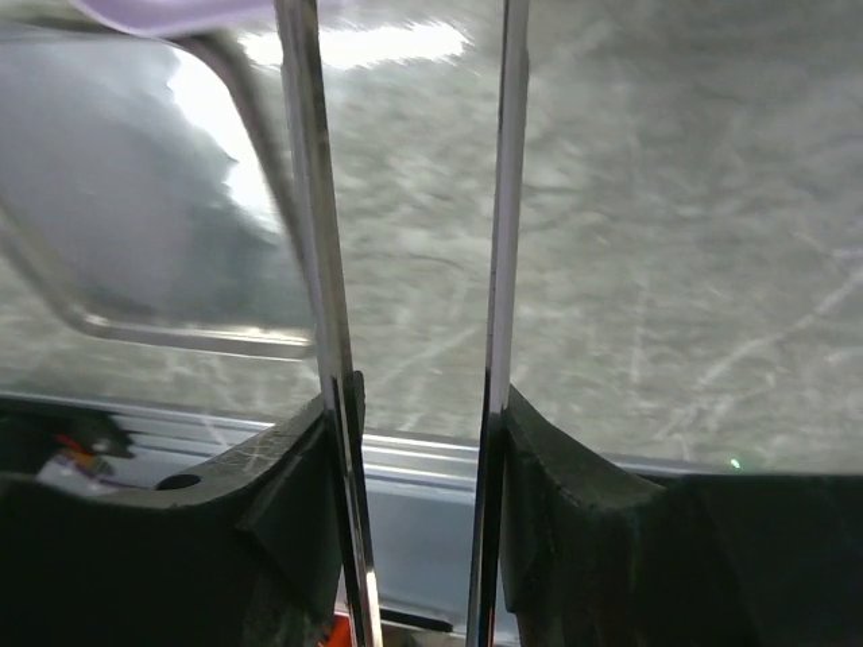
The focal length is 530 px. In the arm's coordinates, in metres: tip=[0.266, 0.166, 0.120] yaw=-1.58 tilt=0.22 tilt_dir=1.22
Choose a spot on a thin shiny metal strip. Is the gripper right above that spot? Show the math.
Thin shiny metal strip: pixel (360, 592)
Spot straight below the gripper: (422, 386)
Error right in the picture ~ -0.001 m
Error up in the picture ~ -0.006 m
Picture right, in the arm's axes = (cos(yaw), sin(yaw)) = (cos(-1.58), sin(-1.58)) = (-0.009, -1.000)
Picture up, in the arm's axes = (-sin(yaw), cos(yaw)) = (1.000, -0.009)
Move = error right * picture right + error up * picture up = -0.001 * (-0.009, -1.000) + (-0.006) * (1.000, -0.009) = (-0.006, 0.001) m
Target = tip + move = (0.266, 0.166) + (-0.006, 0.001) = (0.260, 0.167) m
Length of the move = sqrt((-0.006)**2 + 0.001**2) = 0.006 m
Lined up (within 0.02 m)? 0.006 < 0.02, so yes
